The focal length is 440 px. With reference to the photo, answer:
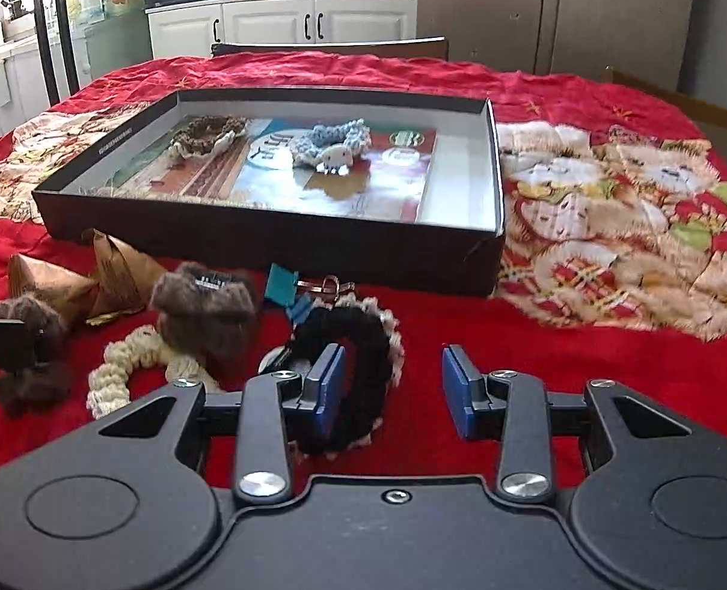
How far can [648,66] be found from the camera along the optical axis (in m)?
1.089

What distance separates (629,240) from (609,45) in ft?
4.125

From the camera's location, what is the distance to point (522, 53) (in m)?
1.195

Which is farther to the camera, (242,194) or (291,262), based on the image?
(242,194)

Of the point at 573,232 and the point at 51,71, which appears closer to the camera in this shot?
the point at 573,232

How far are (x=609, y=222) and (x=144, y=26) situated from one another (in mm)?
2441

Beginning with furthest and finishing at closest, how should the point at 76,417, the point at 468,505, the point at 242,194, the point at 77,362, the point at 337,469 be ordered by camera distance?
the point at 242,194, the point at 77,362, the point at 76,417, the point at 337,469, the point at 468,505

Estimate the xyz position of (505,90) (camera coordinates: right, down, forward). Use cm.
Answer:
(17.6, -25.4, 49.8)

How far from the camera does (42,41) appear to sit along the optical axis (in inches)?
49.99

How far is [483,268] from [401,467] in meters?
0.106

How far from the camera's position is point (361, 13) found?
5.036 feet

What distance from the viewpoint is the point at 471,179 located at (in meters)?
0.310

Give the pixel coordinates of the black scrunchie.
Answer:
[350, 348]

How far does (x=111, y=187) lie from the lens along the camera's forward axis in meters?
0.319

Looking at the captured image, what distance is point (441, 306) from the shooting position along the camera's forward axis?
225 mm

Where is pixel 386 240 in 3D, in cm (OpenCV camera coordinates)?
(1.1, -2.7, 21.6)

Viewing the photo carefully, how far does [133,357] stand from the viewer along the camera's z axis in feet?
0.621

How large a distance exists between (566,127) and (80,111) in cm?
63.4
